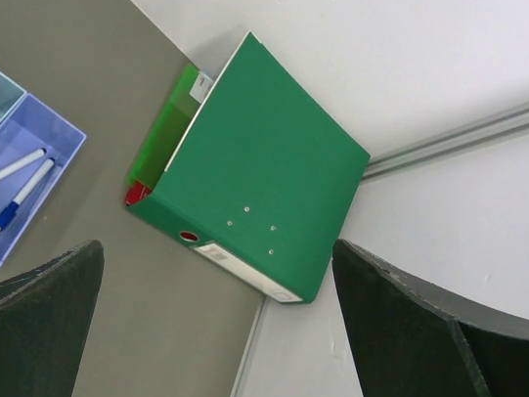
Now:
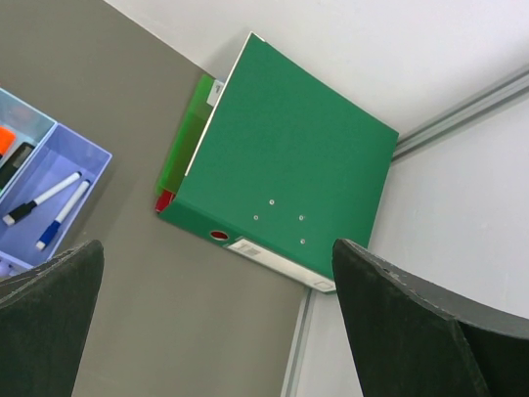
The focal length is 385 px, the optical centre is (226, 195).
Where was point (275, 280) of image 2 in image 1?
[235, 286]
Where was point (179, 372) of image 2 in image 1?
[131, 376]
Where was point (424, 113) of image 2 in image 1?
[398, 141]
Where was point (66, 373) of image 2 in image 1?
on the gripper
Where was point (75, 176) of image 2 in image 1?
[39, 153]
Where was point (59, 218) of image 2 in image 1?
[17, 199]
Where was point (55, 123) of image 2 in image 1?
[24, 93]
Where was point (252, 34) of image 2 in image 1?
[250, 33]
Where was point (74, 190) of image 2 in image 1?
[37, 168]
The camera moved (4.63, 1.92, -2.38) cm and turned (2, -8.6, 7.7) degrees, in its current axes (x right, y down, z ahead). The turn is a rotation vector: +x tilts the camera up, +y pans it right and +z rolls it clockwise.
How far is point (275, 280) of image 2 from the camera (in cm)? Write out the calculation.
In image 1: (235, 286)
Lens distortion: small
Corrected for the turn = (235, 286) rotated by (-2, 8.6, -7.7) degrees = (307, 296)
Shift in x = 307 - 275 = 32 px
Pixels from centre = 307 - 226 = 81 px
Depth = (focal length * move right - pixels from centre * move ahead) / shift = (385 * 4.63 - 81 * (-2.38)) / 32 = (1782.55 - (-192.78)) / 32 = 1975.33 / 32 = 61.7 cm
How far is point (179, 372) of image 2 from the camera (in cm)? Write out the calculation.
In image 1: (131, 376)
Lens distortion: small
Corrected for the turn = (131, 376) rotated by (-2, 8.6, -7.7) degrees = (215, 396)
Shift in x = 215 - 179 = 36 px
Pixels from centre = 215 - 226 = -11 px
Depth = (focal length * move right - pixels from centre * move ahead) / shift = (385 * 4.63 - (-11) * (-2.38)) / 36 = (1782.55 - 26.18) / 36 = 1756.37 / 36 = 48.8 cm
